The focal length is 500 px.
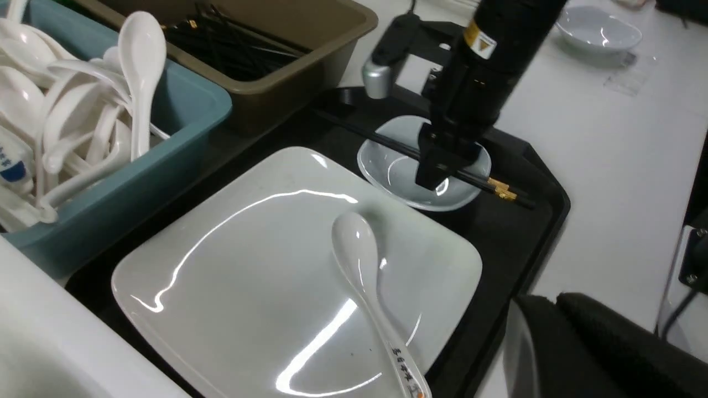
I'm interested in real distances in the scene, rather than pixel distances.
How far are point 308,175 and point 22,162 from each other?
23.7 cm

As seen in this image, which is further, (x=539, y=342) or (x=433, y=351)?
(x=433, y=351)

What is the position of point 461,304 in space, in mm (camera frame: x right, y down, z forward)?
(88, 83, 416)

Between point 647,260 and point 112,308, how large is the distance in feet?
1.599

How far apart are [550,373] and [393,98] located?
1.730ft

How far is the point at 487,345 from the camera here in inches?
16.10

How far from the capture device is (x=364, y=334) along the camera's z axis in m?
0.399

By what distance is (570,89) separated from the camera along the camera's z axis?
700 millimetres

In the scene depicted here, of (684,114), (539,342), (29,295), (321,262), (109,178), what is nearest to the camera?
(539,342)

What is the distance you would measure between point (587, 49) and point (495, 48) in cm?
48.9

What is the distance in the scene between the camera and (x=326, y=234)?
46.5 centimetres

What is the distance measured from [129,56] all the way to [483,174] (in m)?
0.360

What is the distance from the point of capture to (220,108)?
0.453 metres

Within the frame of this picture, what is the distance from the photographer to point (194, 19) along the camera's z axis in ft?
2.270

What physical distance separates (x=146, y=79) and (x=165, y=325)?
0.757 feet

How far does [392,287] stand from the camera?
1.434 feet

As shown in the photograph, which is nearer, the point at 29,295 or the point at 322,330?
the point at 29,295

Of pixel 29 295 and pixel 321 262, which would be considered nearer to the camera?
pixel 29 295

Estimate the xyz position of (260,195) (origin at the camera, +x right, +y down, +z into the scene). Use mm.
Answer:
(-92, -9, 483)

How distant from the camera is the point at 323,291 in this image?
0.423 meters

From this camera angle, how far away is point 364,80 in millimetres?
390

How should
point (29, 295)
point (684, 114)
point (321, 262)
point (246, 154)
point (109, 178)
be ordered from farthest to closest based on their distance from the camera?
point (684, 114)
point (246, 154)
point (321, 262)
point (109, 178)
point (29, 295)

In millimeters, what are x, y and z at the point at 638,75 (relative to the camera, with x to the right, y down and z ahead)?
(417, -192, 743)
